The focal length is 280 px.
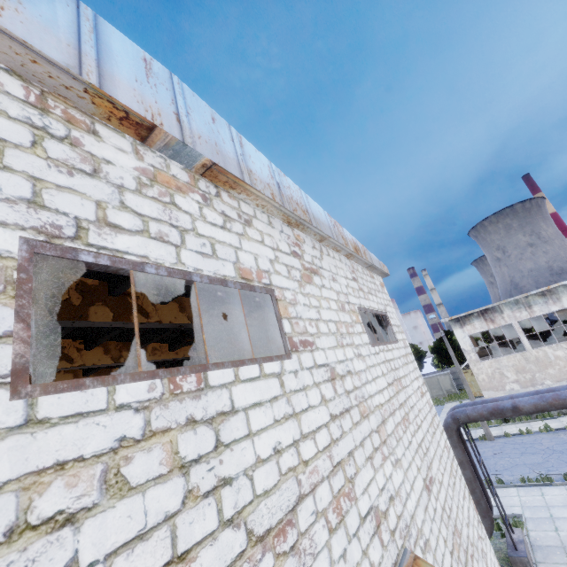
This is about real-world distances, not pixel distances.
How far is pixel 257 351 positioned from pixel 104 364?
6228 millimetres

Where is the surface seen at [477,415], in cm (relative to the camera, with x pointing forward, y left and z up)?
(1114, -761, -517)

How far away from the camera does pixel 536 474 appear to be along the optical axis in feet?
52.0

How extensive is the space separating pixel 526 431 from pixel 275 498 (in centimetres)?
2814

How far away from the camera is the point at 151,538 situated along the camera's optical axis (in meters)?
1.80

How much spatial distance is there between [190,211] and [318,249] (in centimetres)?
368

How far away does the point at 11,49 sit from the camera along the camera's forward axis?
2.19m

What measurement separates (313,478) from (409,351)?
7.80 metres

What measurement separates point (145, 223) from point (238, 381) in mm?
1838

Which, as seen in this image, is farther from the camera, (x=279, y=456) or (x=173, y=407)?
(x=279, y=456)

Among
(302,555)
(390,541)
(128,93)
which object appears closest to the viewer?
(302,555)

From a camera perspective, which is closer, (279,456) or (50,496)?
(50,496)

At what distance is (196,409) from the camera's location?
242 centimetres

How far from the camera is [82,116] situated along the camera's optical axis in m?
2.70

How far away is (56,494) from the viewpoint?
5.05 ft

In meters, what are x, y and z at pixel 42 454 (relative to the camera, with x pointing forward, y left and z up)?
(1.56, 1.33, -0.94)

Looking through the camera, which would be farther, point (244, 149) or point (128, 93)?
point (244, 149)

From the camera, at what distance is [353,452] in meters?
4.18

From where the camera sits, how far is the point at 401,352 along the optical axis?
895 cm

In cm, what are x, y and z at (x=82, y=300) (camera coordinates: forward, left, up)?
(640, 453, -39)

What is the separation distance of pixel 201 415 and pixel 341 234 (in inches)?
241

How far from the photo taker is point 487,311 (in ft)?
89.1

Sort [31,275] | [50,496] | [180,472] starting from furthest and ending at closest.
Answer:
[180,472], [31,275], [50,496]
